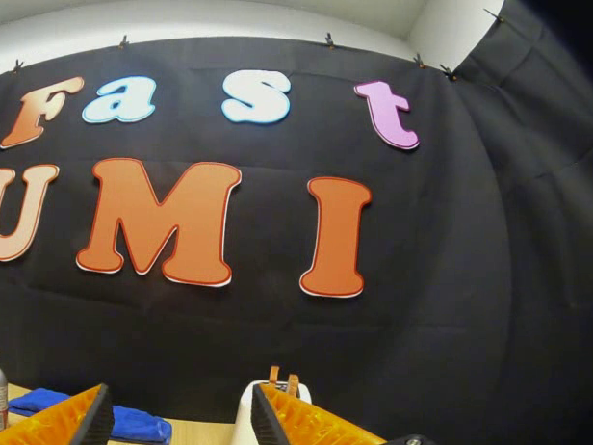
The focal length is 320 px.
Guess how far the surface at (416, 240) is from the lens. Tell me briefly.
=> About 76.2 centimeters.
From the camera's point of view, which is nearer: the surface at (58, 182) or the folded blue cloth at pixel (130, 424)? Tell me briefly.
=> That's the folded blue cloth at pixel (130, 424).
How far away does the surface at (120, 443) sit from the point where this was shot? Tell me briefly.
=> Somewhere near 37.5 centimeters.
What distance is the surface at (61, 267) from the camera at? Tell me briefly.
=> Somewhere near 56.5 centimeters.
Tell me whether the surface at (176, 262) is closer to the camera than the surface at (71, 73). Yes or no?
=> Yes.
